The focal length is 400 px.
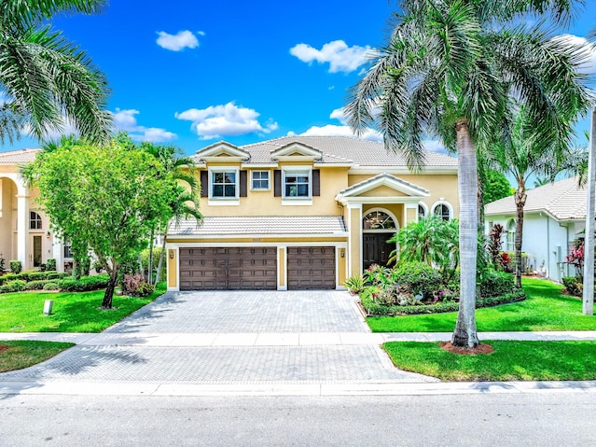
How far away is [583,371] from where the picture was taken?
8954mm

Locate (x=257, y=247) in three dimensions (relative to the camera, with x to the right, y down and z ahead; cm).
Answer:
(-202, 122, 2030)

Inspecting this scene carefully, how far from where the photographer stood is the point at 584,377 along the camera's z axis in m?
8.70

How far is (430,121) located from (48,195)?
45.8ft

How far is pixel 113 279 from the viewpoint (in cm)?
1613

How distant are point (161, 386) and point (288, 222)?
43.4ft

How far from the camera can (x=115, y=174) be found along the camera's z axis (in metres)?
15.2

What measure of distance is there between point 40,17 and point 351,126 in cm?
898

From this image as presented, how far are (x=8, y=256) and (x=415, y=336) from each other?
26719 mm

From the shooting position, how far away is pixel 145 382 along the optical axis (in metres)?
8.86

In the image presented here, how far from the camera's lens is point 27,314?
1543 centimetres

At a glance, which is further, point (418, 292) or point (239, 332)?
point (418, 292)

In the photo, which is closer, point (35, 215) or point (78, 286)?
point (78, 286)

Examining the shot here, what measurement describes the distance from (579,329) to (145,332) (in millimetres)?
13730

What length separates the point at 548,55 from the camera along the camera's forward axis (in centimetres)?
993

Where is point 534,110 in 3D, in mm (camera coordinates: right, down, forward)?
(6195, -2952, 10547)

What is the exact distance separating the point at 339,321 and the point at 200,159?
39.7ft

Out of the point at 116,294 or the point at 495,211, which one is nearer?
the point at 116,294

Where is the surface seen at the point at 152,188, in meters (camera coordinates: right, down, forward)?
(-5.76, -1.40, 15.98)

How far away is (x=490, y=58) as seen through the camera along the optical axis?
32.6ft

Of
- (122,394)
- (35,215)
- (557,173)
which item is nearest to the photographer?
(122,394)

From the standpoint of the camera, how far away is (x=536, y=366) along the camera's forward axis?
9.27 meters

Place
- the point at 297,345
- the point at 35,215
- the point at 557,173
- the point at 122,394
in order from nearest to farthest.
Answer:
the point at 122,394
the point at 297,345
the point at 557,173
the point at 35,215
